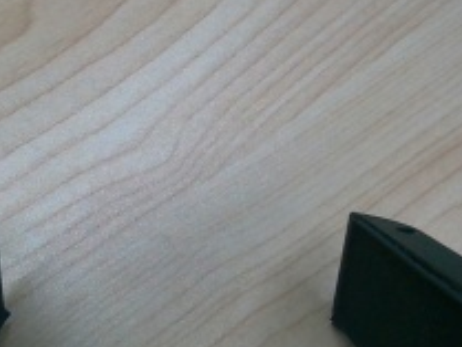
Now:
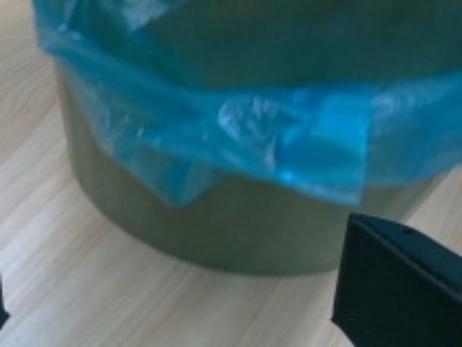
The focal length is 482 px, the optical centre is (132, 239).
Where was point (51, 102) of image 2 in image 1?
out of view
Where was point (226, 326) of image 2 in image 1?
out of view
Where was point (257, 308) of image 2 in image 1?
out of view
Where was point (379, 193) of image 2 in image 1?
out of view
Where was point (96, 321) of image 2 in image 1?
out of view
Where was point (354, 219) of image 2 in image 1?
on the gripper
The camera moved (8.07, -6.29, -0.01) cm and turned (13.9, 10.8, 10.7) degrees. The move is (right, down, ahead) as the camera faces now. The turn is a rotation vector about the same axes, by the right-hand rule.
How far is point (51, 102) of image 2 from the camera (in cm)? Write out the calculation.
Match in image 1: out of view, so can't triangulate
Depth by eye: about 25.3 cm
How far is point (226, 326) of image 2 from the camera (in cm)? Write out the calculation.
Match in image 1: out of view, so can't triangulate
Depth by eye: about 16.8 cm
